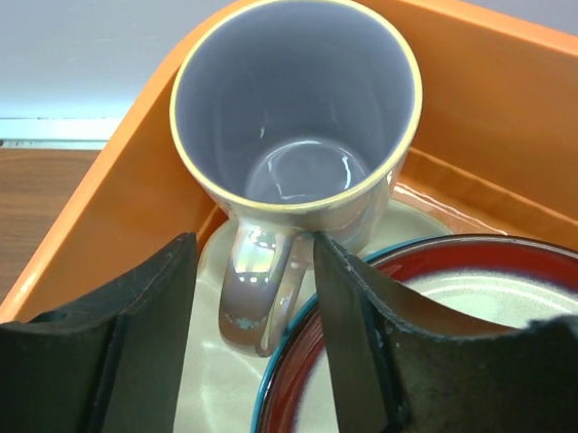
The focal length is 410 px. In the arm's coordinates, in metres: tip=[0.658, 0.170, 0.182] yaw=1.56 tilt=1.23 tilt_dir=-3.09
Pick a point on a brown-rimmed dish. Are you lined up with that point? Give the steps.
Brown-rimmed dish: pixel (475, 294)
Going straight down, the gripper lands at: (253, 241)
Gap right in the image ~ 0.094 m
Gap up in the image ~ -0.015 m
Image right, in the arm's axes = (cos(yaw), sin(yaw)) = (cos(1.56), sin(1.56)) = (0.011, 1.000)
Image up, in the arm's axes = (-sin(yaw), cos(yaw)) = (-1.000, 0.011)
Move = gap right * image right + gap up * image up = 0.094 * (0.011, 1.000) + (-0.015) * (-1.000, 0.011) = (0.016, 0.094) m
Goal = tip + move = (0.658, 0.170) + (0.016, 0.094) = (0.674, 0.264) m
Length of the move = sqrt(0.016**2 + 0.094**2) = 0.095 m
Lined up (within 0.02 m)? 0.095 >= 0.02, so no
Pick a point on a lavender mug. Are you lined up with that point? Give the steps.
Lavender mug: pixel (296, 105)
Going straight down, the gripper lands at: (253, 241)
Gap right in the image ~ 0.016 m
Gap up in the image ~ 0.071 m
Image right, in the arm's axes = (cos(yaw), sin(yaw)) = (cos(1.56), sin(1.56)) = (0.011, 1.000)
Image up, in the arm's axes = (-sin(yaw), cos(yaw)) = (-1.000, 0.011)
Move = gap right * image right + gap up * image up = 0.016 * (0.011, 1.000) + 0.071 * (-1.000, 0.011) = (-0.071, 0.017) m
Goal = tip + move = (0.658, 0.170) + (-0.071, 0.017) = (0.587, 0.187) m
Length of the move = sqrt((-0.071)**2 + 0.017**2) = 0.073 m
Lined up (within 0.02 m)? 0.073 >= 0.02, so no
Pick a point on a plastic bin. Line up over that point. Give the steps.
Plastic bin: pixel (496, 33)
Going straight down, the gripper lands at: (253, 241)
Gap right in the image ~ 0.090 m
Gap up in the image ~ 0.068 m
Image right, in the arm's axes = (cos(yaw), sin(yaw)) = (cos(1.56), sin(1.56)) = (0.011, 1.000)
Image up, in the arm's axes = (-sin(yaw), cos(yaw)) = (-1.000, 0.011)
Move = gap right * image right + gap up * image up = 0.090 * (0.011, 1.000) + 0.068 * (-1.000, 0.011) = (-0.067, 0.091) m
Goal = tip + move = (0.658, 0.170) + (-0.067, 0.091) = (0.591, 0.261) m
Length of the move = sqrt((-0.067)**2 + 0.091**2) = 0.113 m
Lined up before the move (within 0.02 m)? 0.113 >= 0.02, so no
